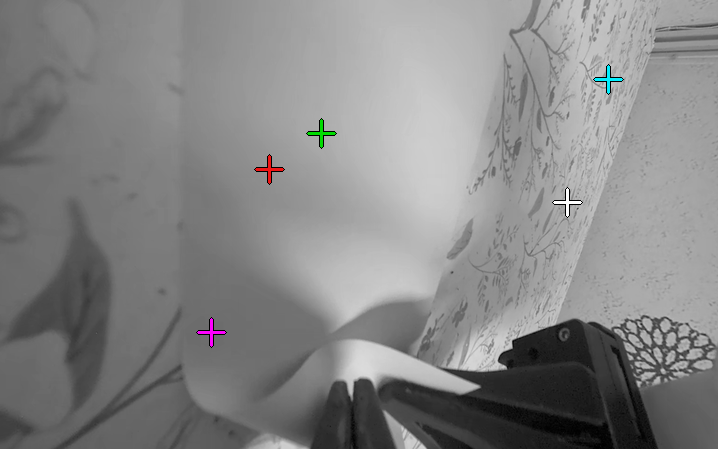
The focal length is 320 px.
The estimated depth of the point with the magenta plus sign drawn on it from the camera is 6.8 centimetres.
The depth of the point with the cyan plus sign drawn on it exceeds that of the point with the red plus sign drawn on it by 26.6 centimetres.
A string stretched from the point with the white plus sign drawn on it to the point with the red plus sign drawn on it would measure 36.9 centimetres.
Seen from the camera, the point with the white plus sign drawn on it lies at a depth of 34.4 centimetres.
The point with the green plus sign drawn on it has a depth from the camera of 7.3 centimetres.
